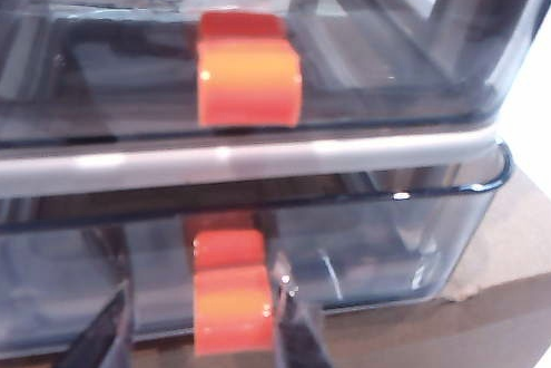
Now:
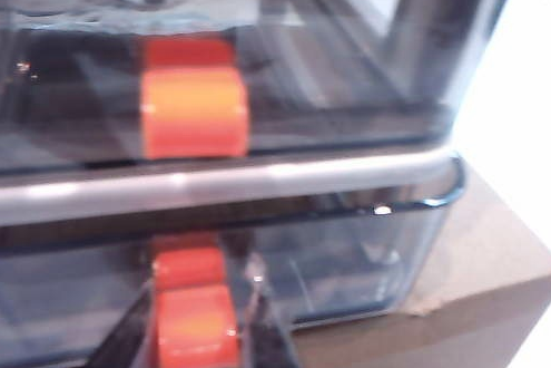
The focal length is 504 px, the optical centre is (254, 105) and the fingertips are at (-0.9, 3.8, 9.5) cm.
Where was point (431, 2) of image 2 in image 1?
out of view
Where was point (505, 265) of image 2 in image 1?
[544, 254]
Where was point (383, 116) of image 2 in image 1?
[427, 94]
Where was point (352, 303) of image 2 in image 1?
[387, 290]
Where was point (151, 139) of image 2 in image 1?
[206, 107]
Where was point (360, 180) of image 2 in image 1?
[402, 157]
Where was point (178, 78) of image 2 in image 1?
[232, 48]
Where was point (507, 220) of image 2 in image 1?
[545, 210]
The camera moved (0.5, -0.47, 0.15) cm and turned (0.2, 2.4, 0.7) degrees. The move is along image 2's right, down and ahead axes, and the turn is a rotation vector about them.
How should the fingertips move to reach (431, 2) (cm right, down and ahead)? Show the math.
Match in image 1: out of view, so can't triangulate
Depth by eye ≈ 9.9 cm
Right of the camera = (x - centre x) * depth / focal length = (431 - 254) * 9.9 / 504 = 3.5 cm
Down from the camera = (y - centre y) * depth / focal length = (2 - 105) * 9.9 / 504 = -2.0 cm
Offset = (right, down, depth) - fingertips = (3.5, -2.0, 9.9) - (-0.9, 3.8, 9.5) = (4.4, -5.8, 0.4) cm
Would the fingertips close on that exact spot? no
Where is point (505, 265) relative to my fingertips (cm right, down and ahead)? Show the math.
Match in image 1: (544, 254)
Lens distortion: small
With the camera's turn undone = (544, 254) rotated by (-0.2, -2.4, -0.7) degrees = (519, 249)
Disparity in y = 249 - 265 = -16 px
Pixels from centre = 249 - 105 = 144 px
Depth = (focal length * move down - pixels from centre * move ahead) / disparity = (504 * (-0.47) - 144 * 0.15) / (-16) = (-236.88 - 21.6) / (-16) = -258.48 / (-16) = 16.2 cm
Right of the camera = (x - centre x) * depth / focal length = (505 - 254) * 16.2 / 504 = 8.1 cm
Down from the camera = (y - centre y) * depth / focal length = (265 - 105) * 16.2 / 504 = 5.1 cm
Offset = (right, down, depth) - fingertips = (8.1, 5.1, 16.2) - (-0.9, 3.8, 9.5) = (9.0, 1.3, 6.7) cm
Would the fingertips close on that exact spot? no
